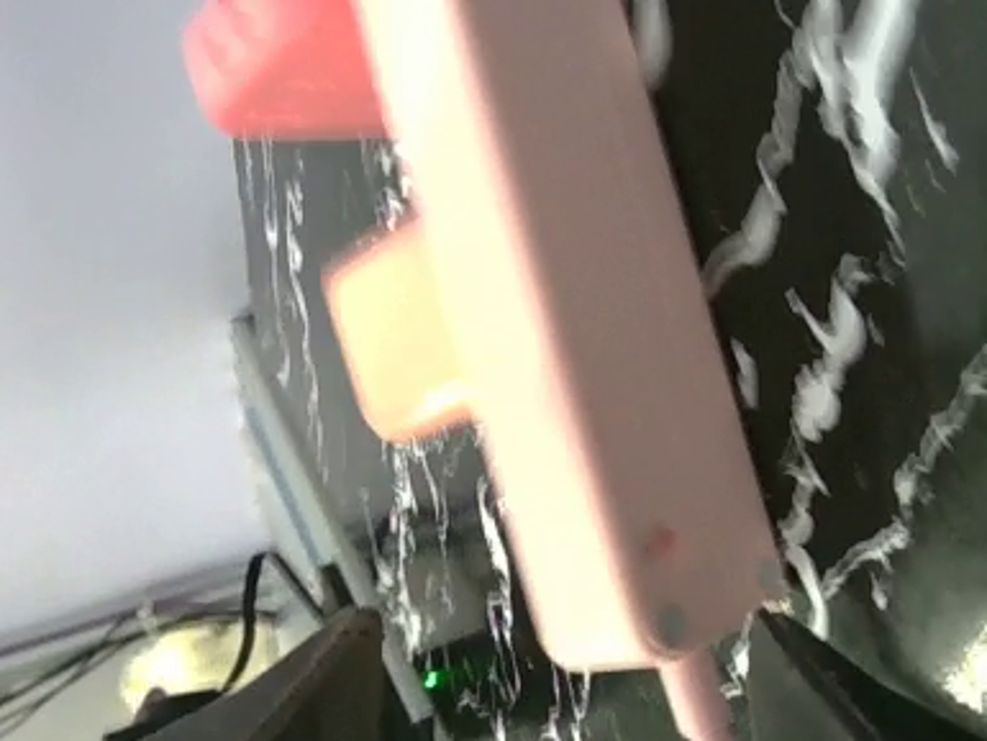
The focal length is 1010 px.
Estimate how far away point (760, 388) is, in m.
0.190
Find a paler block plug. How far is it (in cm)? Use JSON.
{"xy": [388, 339], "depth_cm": 20.6}
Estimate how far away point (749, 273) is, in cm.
18.3
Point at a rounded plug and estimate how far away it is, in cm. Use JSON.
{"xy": [280, 39], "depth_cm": 19.1}
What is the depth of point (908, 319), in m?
0.153
